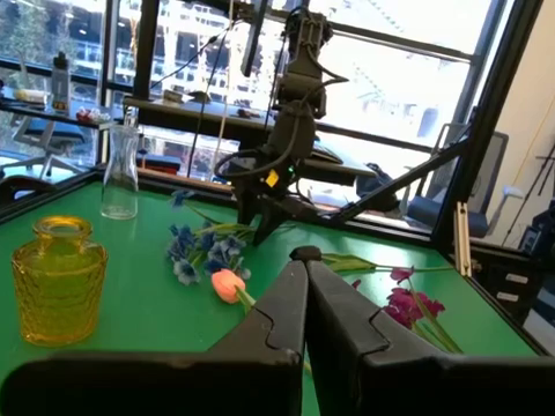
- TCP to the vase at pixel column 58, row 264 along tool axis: 17.2 cm.
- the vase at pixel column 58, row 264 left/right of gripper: Left.
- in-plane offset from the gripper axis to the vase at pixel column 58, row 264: 18.4 cm left / 8.7 cm down.
